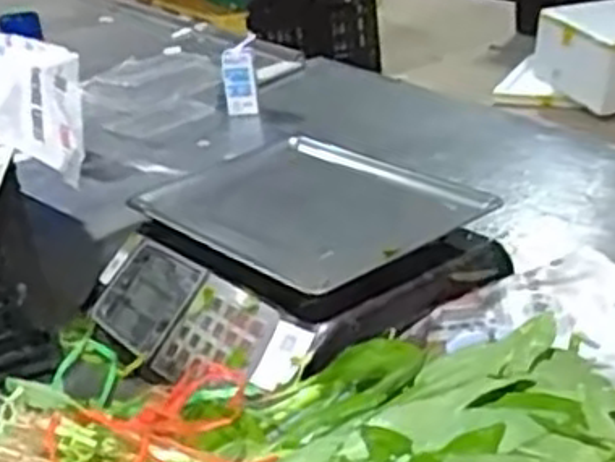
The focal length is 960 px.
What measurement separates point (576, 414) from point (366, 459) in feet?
0.542

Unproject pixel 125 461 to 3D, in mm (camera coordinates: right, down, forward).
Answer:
(-120, 151, 642)

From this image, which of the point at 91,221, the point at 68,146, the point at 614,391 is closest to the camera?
the point at 614,391

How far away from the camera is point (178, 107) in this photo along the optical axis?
1.757 m

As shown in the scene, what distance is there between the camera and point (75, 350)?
3.290ft

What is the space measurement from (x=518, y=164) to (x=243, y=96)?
1.830ft

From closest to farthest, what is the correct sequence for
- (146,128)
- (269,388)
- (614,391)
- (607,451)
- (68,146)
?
(607,451)
(614,391)
(269,388)
(68,146)
(146,128)

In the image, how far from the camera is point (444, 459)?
2.115 ft

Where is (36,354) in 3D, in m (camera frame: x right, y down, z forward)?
(-0.268, 0.121, 0.962)

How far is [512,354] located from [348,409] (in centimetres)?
14.1

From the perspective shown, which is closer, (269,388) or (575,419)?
(575,419)

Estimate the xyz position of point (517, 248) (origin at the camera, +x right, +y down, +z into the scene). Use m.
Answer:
(0.250, 0.021, 1.145)

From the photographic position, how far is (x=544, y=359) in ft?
2.505

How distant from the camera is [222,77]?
1.729 m

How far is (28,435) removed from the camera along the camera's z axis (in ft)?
2.171

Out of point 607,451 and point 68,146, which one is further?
point 68,146

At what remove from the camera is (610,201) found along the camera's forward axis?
49.08 inches

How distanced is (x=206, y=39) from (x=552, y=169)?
121.8cm

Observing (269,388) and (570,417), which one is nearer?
(570,417)

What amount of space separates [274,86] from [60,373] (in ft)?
3.238

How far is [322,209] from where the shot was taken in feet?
3.419

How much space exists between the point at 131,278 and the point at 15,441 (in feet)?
1.210

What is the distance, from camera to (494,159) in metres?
1.385
